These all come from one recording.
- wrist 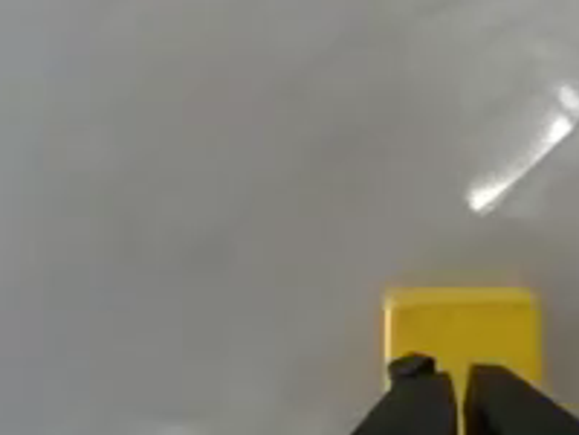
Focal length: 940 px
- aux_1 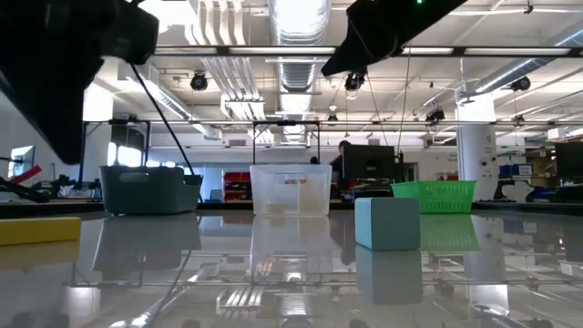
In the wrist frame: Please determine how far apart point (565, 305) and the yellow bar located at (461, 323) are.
around 22 mm

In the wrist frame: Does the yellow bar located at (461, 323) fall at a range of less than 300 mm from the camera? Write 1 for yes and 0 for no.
1

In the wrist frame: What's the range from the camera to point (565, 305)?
around 165 mm

